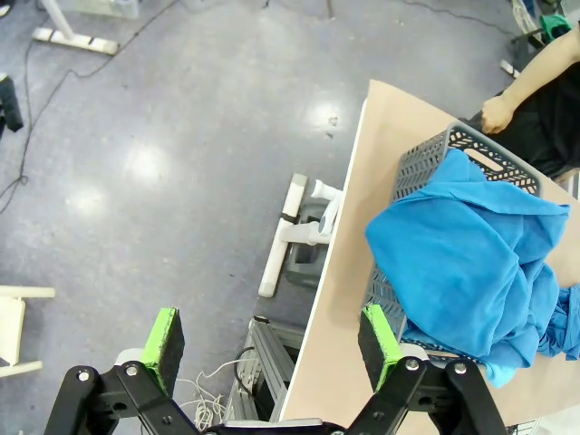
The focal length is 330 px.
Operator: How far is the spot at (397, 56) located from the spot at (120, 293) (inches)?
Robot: 66.4 in.
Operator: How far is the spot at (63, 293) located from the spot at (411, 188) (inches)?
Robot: 52.6 in.
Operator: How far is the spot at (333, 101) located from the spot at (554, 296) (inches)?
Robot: 48.4 in.
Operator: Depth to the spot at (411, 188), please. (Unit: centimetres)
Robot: 41.9 cm.
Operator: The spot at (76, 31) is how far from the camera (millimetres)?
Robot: 1136 mm.
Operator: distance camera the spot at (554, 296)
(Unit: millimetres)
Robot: 359 mm.
